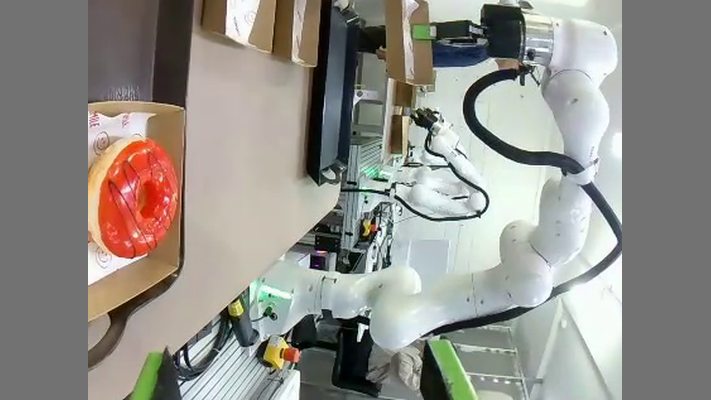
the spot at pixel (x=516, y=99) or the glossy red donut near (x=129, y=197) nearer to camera the glossy red donut near (x=129, y=197)
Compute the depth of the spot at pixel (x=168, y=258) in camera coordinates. around 0.38 m
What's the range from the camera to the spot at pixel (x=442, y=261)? around 2.86 m
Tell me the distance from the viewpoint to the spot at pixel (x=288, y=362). around 1.32 m
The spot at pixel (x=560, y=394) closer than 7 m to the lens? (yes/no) yes
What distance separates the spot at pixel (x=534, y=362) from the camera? around 4.03 m
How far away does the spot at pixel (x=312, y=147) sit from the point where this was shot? around 0.89 m
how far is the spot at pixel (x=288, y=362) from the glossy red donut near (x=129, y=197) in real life around 1.14 m
